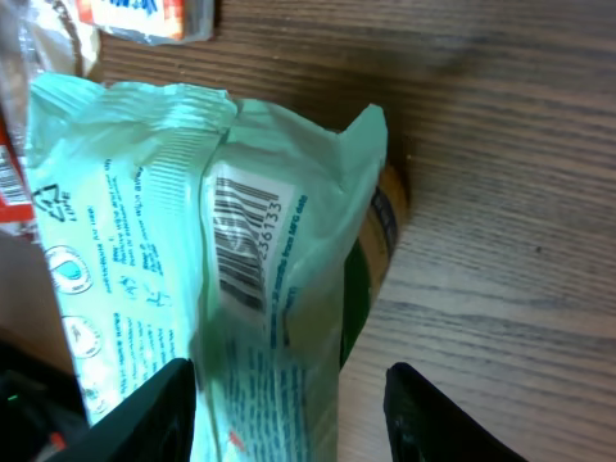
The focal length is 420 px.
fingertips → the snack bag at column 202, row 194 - 1.9 inches.
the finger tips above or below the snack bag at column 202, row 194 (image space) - Below.
